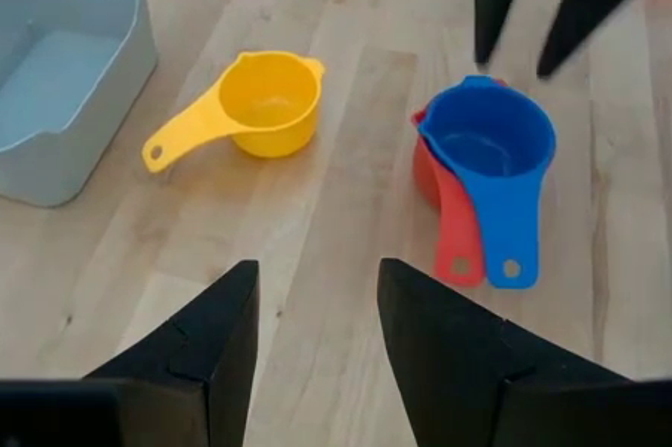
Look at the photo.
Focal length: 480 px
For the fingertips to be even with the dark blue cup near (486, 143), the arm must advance 250 mm.
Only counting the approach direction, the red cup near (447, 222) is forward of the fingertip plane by 167 mm.
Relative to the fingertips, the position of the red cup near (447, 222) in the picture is higher.
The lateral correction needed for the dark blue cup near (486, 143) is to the right.
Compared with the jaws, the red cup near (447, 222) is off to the right.
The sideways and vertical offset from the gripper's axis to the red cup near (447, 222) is 89 mm right and 51 mm down.
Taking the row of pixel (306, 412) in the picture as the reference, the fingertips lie above it.
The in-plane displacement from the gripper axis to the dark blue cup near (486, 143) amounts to 141 mm right and 23 mm down.
